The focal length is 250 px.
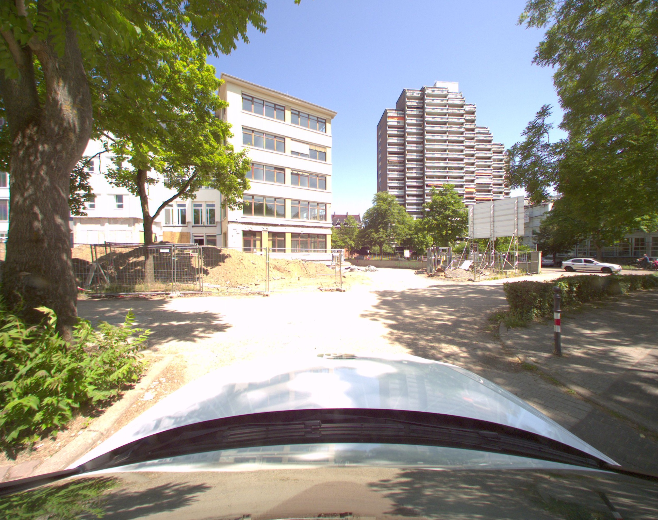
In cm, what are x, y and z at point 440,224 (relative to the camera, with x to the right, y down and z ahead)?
(1464, -457, 3391)

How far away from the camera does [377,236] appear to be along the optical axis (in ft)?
137

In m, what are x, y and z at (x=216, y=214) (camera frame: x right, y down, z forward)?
(-15.30, -5.75, 32.27)

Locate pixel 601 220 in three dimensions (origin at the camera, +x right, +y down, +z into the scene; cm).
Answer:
(1218, -173, 1118)

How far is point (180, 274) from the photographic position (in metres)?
13.1

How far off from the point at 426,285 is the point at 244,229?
69.5 ft

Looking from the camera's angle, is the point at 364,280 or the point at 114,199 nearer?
the point at 364,280

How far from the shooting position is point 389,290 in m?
12.1

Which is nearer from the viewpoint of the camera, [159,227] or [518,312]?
[518,312]

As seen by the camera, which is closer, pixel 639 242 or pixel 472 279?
pixel 472 279

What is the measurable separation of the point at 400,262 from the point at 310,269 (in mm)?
18085

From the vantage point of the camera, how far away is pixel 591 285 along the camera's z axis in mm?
7811

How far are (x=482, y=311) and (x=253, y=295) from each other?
8.30m

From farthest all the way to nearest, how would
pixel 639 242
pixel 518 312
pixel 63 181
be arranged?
1. pixel 639 242
2. pixel 518 312
3. pixel 63 181

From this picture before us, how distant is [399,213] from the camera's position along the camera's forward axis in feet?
145

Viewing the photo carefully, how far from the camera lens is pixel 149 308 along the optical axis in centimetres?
768

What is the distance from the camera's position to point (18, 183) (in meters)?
2.59

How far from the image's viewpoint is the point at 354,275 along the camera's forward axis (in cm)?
2204

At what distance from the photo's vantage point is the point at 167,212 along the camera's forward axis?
3489 cm

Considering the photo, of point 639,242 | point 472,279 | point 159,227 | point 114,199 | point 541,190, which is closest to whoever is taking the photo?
point 541,190

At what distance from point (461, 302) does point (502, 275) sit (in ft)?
42.2

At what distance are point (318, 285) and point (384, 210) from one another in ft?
111

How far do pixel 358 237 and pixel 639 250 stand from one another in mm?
40904
